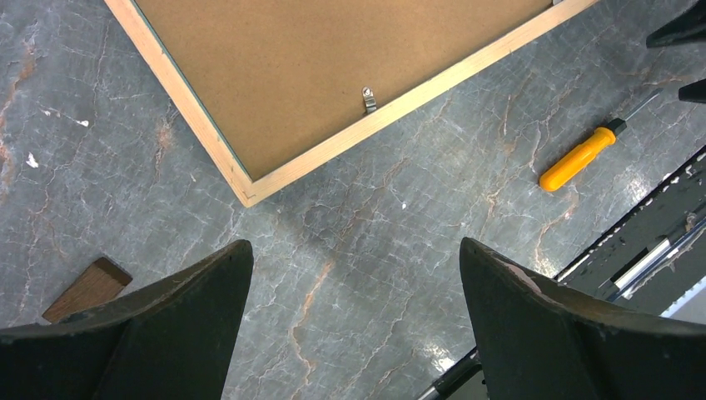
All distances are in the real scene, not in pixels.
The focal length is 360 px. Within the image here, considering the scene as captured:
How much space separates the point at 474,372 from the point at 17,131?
17.11 inches

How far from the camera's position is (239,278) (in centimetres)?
13.3

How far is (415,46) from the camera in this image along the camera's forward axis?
28.2 centimetres

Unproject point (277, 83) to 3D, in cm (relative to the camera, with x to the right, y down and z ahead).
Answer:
(-6.1, -8.9, 27.2)

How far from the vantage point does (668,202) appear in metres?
0.355

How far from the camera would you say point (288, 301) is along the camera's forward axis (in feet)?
1.042

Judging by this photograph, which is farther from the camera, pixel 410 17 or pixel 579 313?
pixel 410 17

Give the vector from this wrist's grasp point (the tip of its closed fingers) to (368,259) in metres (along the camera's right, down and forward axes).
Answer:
(0.010, 0.033, 0.172)

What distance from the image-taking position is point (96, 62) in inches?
10.21

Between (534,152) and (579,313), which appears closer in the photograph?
(579,313)

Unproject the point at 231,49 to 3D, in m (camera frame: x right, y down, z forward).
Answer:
(-0.093, -0.111, 0.263)

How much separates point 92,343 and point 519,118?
1.081 feet

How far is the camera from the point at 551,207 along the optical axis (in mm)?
337

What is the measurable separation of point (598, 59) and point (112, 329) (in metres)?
0.388

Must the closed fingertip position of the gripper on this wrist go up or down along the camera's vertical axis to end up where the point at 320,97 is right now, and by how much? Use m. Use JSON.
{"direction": "up", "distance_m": 0.099}

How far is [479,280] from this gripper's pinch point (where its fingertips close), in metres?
0.051

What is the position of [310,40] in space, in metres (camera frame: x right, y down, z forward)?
(-0.037, -0.121, 0.269)

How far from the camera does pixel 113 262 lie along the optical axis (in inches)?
11.38

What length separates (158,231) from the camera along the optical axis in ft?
0.950

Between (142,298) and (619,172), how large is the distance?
0.397 meters

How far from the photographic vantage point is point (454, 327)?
34.8 cm

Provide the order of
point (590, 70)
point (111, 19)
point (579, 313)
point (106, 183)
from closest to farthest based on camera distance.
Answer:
point (579, 313), point (111, 19), point (106, 183), point (590, 70)

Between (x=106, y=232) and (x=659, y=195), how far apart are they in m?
0.503

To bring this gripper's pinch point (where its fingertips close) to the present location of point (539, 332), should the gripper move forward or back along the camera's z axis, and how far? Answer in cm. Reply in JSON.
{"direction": "back", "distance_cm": 6.7}

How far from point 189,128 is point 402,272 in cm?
21.5

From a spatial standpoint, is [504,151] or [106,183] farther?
[504,151]

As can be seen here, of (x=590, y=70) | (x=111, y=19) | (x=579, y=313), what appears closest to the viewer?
(x=579, y=313)
